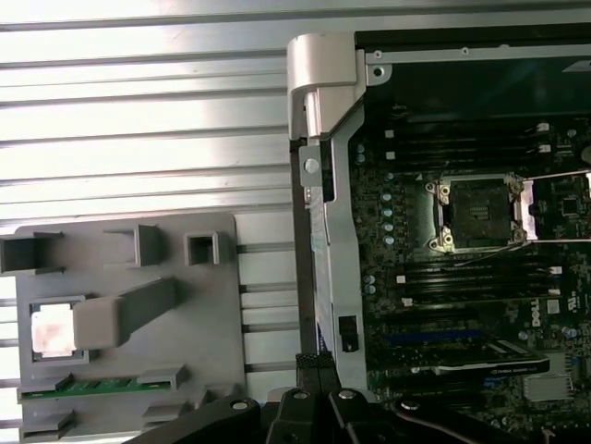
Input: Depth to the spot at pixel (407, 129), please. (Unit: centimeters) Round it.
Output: It's 35 cm away.
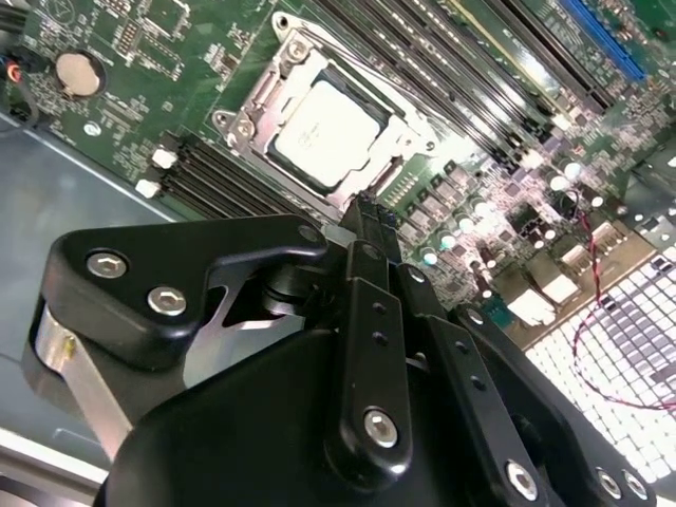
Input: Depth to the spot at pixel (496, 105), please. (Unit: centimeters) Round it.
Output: It's 21 cm away.
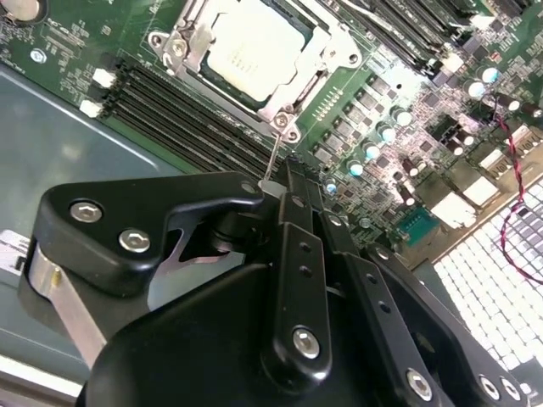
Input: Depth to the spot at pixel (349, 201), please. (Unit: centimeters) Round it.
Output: It's 23 cm away.
